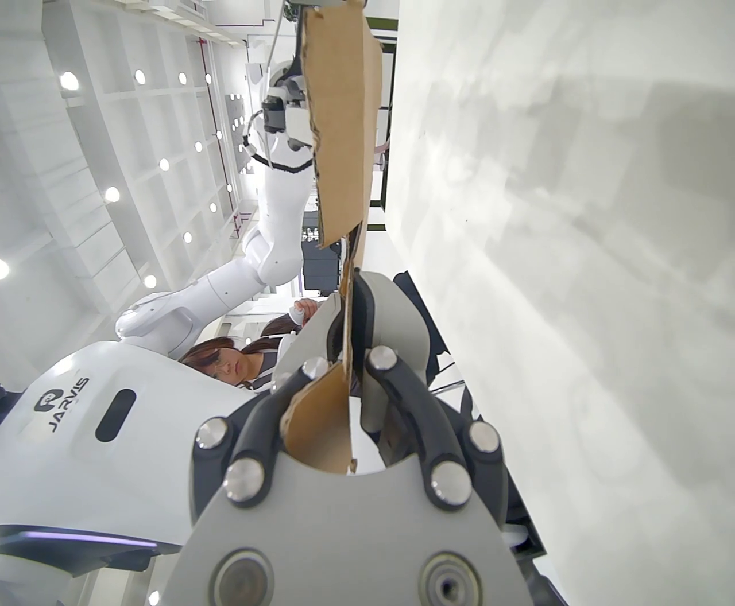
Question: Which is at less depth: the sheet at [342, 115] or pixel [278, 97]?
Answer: the sheet at [342, 115]

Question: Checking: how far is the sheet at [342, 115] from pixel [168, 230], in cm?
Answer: around 641.1 centimetres

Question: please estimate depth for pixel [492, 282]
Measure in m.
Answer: around 0.281 metres

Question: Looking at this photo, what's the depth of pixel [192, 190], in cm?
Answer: around 578.9 centimetres

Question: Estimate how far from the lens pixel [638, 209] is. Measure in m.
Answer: around 0.135 metres

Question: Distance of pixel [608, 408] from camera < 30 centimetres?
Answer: yes

